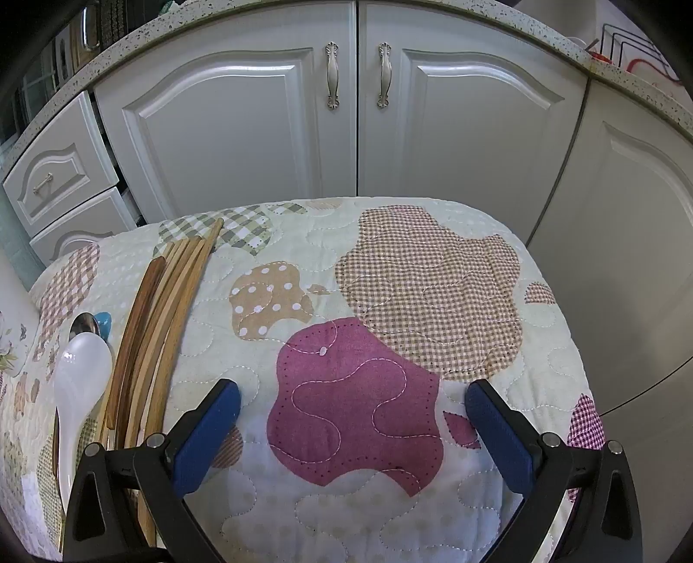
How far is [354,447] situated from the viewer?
0.310 feet

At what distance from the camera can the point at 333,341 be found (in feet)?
0.40

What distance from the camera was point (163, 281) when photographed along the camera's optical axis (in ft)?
0.47

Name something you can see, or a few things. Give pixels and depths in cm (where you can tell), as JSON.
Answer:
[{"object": "white spoon", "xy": [80, 376]}, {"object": "metal spoon", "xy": [85, 325]}, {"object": "patchwork quilt", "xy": [390, 282], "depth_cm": 14.3}]

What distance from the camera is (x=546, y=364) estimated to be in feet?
0.36

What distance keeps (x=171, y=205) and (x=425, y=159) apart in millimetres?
474

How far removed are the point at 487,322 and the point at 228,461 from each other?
139 millimetres

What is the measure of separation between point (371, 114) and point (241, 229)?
0.30 meters

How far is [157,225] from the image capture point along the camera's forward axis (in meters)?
0.19

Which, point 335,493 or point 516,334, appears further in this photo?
point 516,334

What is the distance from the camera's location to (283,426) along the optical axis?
100mm

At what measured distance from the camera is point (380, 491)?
8.3 centimetres

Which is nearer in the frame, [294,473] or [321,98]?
[294,473]

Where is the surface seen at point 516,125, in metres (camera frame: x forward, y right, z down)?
(0.321, 0.295, -0.320)

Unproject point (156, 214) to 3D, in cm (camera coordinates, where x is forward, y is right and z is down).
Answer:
(40.8, -38.6, -18.5)

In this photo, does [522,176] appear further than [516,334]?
Yes

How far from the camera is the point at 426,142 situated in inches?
14.41

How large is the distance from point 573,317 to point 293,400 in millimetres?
606
